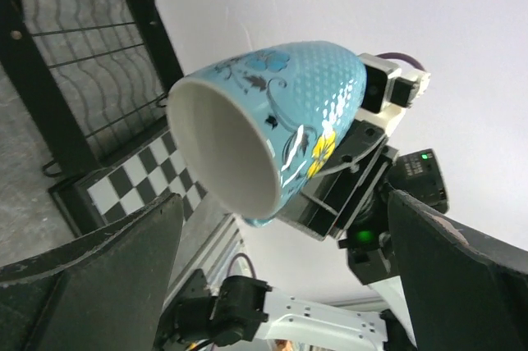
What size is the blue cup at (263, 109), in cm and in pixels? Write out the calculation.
Actual span ≈ 10.8 cm
Edge pixels: (197, 176), (330, 43)
Span in the image = √((330 - 197)² + (176 - 43)²) = 188 px
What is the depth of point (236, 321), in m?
0.494
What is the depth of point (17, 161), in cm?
37.2
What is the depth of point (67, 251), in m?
0.086
